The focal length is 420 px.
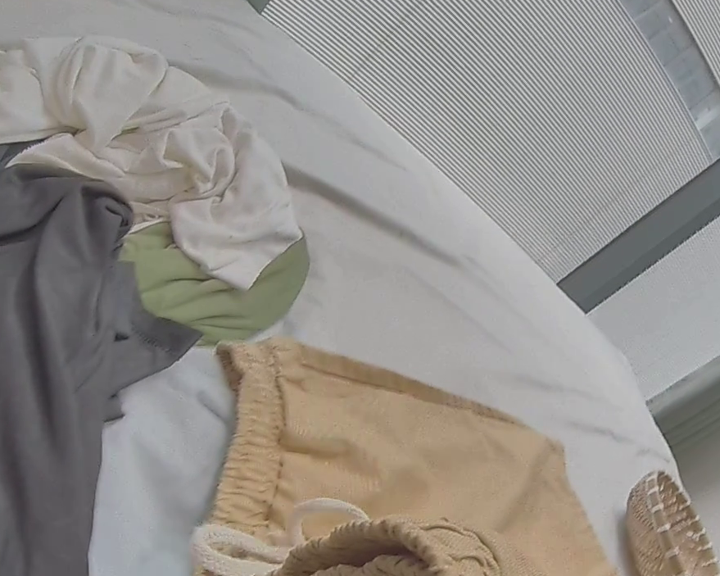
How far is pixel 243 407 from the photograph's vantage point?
213 mm

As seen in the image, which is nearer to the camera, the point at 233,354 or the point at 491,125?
the point at 233,354

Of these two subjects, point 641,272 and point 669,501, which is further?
point 641,272

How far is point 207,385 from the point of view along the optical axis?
22.0 cm

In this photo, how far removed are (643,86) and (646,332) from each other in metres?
0.911

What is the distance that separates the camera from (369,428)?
28.6 centimetres

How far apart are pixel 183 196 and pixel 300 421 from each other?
0.619ft

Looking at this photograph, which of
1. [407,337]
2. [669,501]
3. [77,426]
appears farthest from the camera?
[669,501]

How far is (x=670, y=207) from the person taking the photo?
1243mm

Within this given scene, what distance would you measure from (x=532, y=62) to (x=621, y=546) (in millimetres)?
1212

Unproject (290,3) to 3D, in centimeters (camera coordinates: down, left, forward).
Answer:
(-74.7, 20.5, 106.1)

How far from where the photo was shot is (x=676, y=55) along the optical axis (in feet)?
3.350

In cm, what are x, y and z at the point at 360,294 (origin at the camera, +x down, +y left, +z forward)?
(0.6, -0.1, 44.0)

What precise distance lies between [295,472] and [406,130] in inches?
45.90

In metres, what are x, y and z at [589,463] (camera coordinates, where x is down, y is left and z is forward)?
(0.262, -0.349, 0.547)

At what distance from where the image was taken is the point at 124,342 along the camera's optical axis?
0.211m

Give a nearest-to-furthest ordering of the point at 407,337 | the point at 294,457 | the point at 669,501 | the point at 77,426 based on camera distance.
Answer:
the point at 77,426
the point at 294,457
the point at 407,337
the point at 669,501

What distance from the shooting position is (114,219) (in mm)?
238

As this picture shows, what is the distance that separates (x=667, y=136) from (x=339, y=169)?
120.5cm

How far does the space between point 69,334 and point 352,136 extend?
0.654 metres

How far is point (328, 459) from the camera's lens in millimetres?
231

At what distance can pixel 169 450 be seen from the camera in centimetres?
18.4

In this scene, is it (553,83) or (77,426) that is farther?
(553,83)
